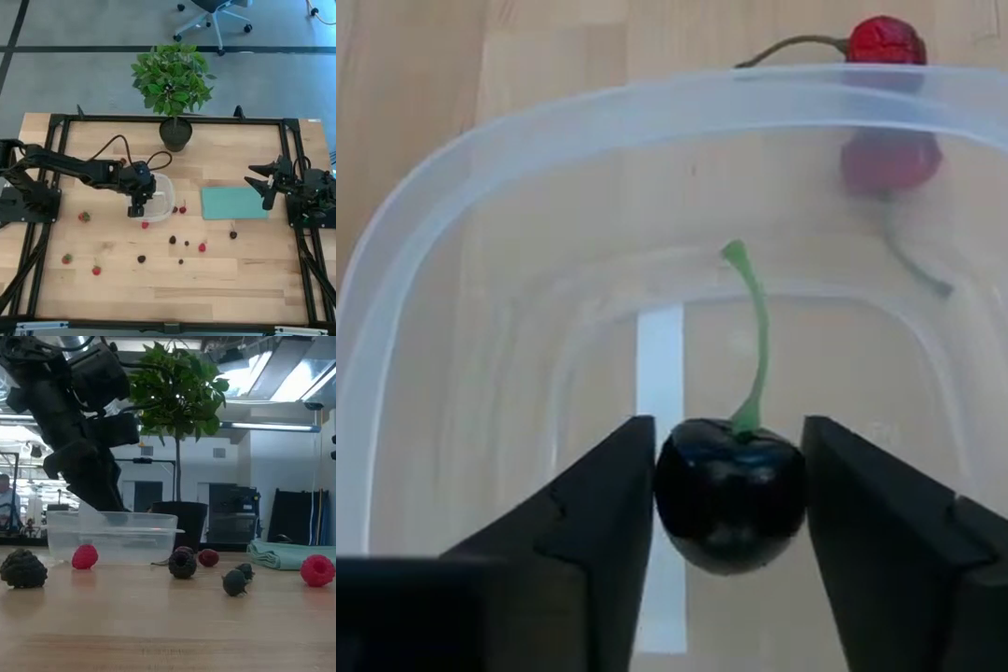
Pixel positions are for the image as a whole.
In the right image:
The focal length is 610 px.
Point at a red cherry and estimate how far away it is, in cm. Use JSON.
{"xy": [885, 40], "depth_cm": 16.7}
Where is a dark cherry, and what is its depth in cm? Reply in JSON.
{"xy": [729, 494], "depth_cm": 8.9}
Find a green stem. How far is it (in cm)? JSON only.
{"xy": [763, 344], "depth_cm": 14.9}
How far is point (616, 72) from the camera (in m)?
0.182
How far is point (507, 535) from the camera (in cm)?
6.5
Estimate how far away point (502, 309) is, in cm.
16.3
